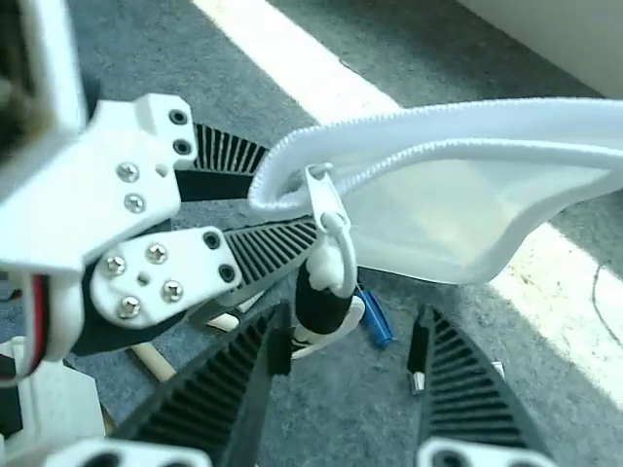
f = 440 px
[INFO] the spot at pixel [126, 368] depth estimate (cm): 29.7
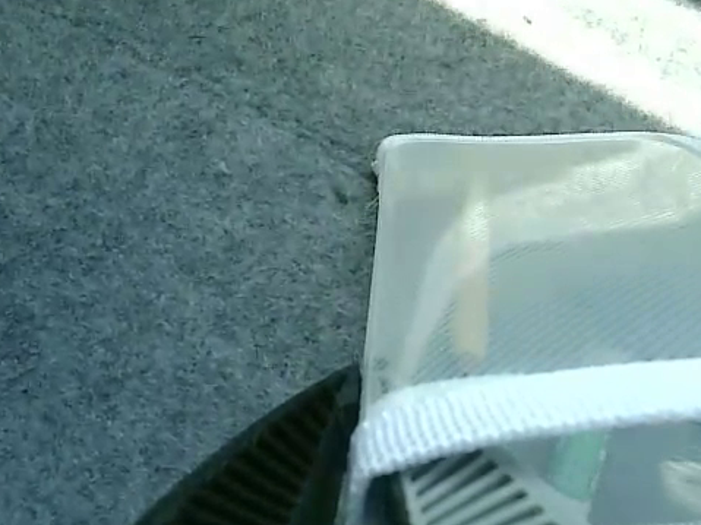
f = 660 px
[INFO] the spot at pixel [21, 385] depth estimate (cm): 28.4
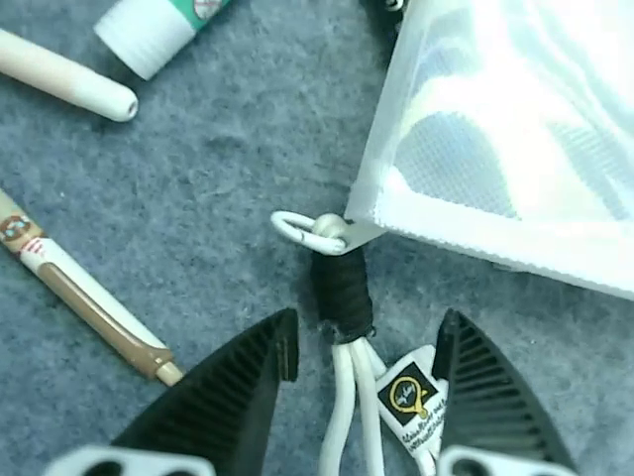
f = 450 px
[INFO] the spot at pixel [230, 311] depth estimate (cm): 14.5
